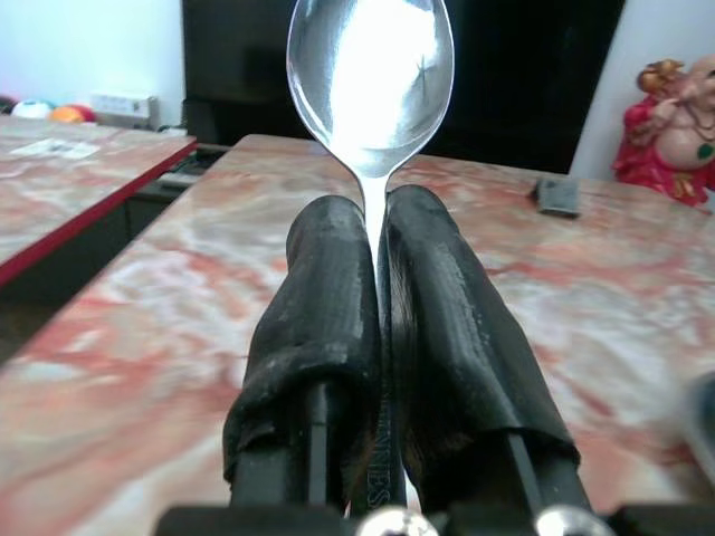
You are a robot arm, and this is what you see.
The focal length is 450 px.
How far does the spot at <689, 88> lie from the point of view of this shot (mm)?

1150 mm.

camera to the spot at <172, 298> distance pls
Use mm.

Maybe 359 mm.

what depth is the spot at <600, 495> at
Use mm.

242 mm from the camera.

